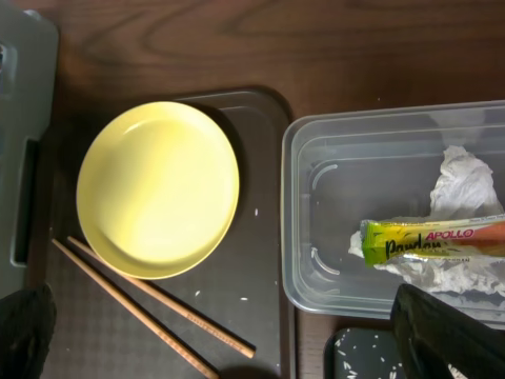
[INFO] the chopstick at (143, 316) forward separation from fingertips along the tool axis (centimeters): 19.5
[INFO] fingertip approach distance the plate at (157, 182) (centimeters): 27.2
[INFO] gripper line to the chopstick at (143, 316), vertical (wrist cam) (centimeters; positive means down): 19.8
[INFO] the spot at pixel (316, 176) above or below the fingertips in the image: above
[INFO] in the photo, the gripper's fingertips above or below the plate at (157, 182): below
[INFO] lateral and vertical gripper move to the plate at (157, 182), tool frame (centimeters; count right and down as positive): -6.9, 7.9
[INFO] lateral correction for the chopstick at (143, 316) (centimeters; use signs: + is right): -8.0
